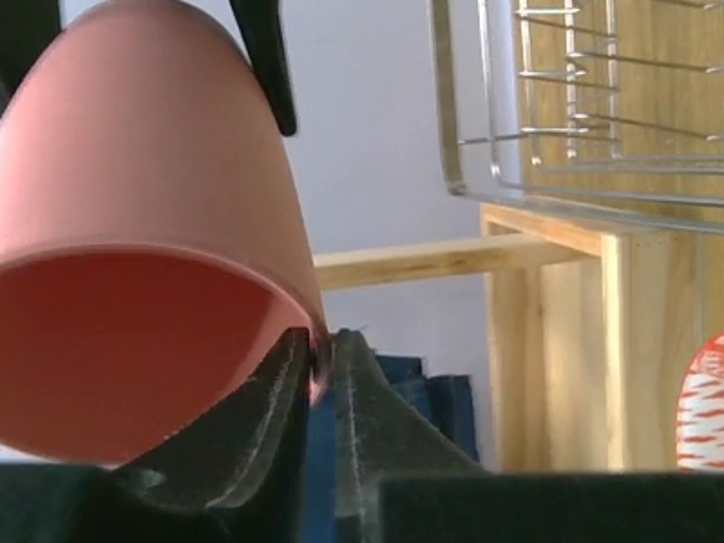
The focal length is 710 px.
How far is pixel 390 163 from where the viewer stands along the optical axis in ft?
2.121

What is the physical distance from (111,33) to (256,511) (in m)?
0.133

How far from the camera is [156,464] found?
7.9cm

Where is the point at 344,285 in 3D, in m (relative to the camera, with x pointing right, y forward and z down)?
(-0.011, 0.463, 0.009)

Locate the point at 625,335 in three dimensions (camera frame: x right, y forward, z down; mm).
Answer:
(147, 398, 36)

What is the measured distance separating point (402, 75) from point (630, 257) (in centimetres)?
31.9

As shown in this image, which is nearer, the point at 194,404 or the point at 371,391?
the point at 371,391

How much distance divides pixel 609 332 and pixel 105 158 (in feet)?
1.113

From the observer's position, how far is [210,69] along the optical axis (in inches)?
6.26

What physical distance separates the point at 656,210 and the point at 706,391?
164 millimetres

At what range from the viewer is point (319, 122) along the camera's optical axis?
63.1 cm

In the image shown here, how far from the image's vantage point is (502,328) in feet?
2.045

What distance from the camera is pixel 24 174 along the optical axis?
12.5 cm

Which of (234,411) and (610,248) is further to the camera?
(610,248)

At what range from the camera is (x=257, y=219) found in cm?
13.1

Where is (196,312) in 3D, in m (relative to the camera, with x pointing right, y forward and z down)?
(-0.042, 0.180, 0.010)

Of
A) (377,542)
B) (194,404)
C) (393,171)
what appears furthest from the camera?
(393,171)

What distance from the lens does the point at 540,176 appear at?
0.607 m

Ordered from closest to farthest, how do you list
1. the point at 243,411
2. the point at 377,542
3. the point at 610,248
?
1. the point at 377,542
2. the point at 243,411
3. the point at 610,248

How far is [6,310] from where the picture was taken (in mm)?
150

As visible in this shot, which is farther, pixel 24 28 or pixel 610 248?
pixel 610 248

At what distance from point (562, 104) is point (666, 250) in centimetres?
20.0

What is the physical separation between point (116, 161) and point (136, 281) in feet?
0.205
